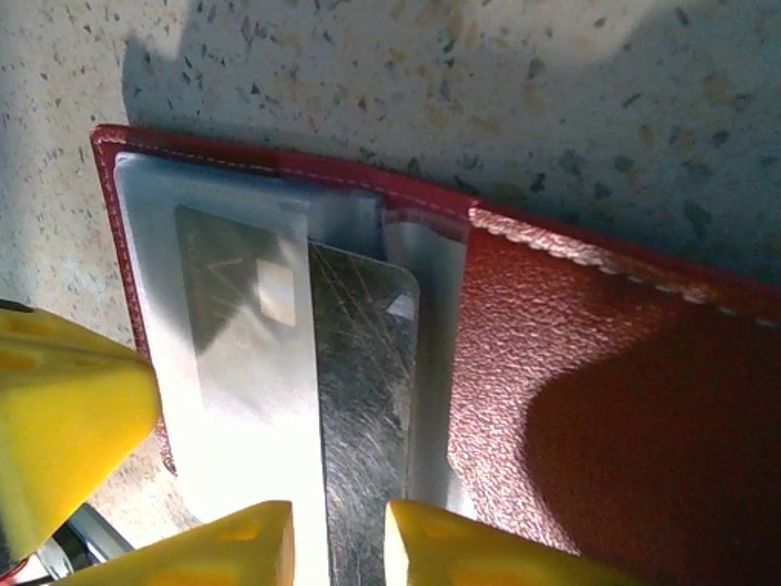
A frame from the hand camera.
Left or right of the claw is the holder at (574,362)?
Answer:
Right
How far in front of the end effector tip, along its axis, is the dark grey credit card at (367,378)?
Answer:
14mm
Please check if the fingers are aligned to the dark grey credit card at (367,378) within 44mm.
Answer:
Yep
